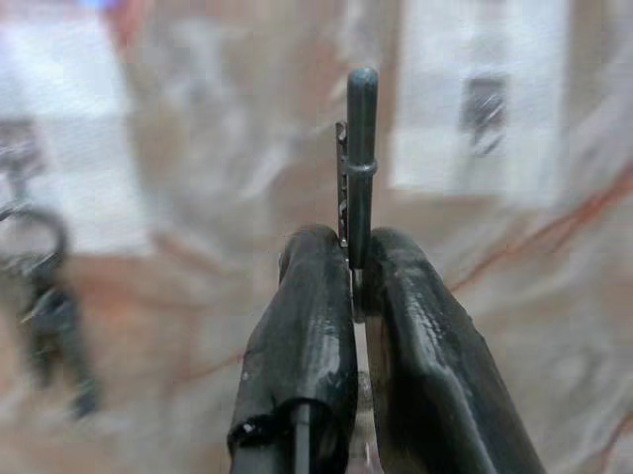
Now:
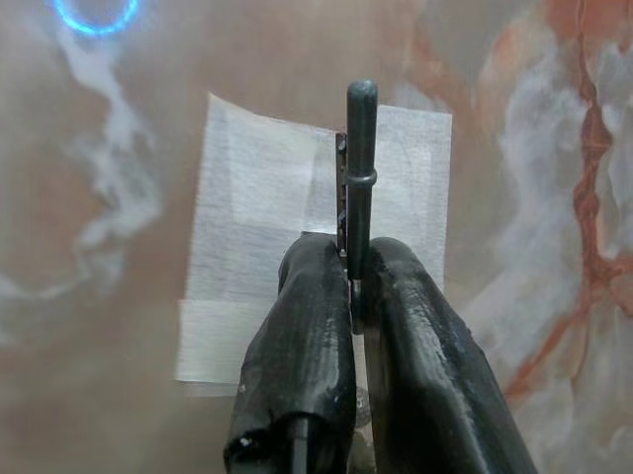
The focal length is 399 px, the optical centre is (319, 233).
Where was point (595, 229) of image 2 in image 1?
out of view
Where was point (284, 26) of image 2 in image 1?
out of view
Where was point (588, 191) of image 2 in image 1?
out of view
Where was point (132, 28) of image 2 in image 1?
out of view
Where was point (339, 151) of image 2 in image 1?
on the gripper
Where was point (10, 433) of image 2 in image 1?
[269, 224]
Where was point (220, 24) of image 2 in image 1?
out of view
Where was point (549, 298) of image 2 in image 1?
out of view
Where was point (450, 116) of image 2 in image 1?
out of view
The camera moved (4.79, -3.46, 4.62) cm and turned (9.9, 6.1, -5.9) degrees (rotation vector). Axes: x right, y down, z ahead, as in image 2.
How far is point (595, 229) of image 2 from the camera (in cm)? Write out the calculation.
In image 1: out of view, so can't triangulate
Depth by eye ~ 17.8 cm
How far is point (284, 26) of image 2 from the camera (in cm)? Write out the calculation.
In image 1: out of view, so can't triangulate
Depth by eye ~ 11.8 cm
